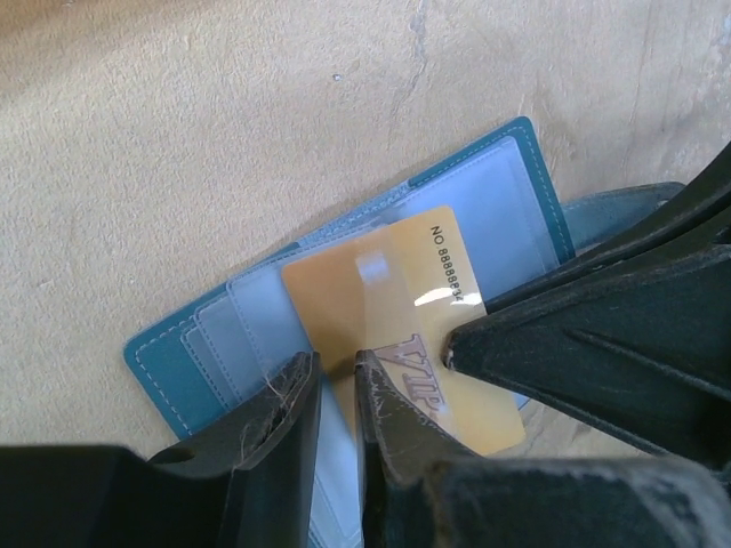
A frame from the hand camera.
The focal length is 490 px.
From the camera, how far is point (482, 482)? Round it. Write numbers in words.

three centimetres

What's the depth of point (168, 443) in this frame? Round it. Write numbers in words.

fourteen centimetres

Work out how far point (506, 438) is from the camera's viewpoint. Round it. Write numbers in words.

seventeen centimetres

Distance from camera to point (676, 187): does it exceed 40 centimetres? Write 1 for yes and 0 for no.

0

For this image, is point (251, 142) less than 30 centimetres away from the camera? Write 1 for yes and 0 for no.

1

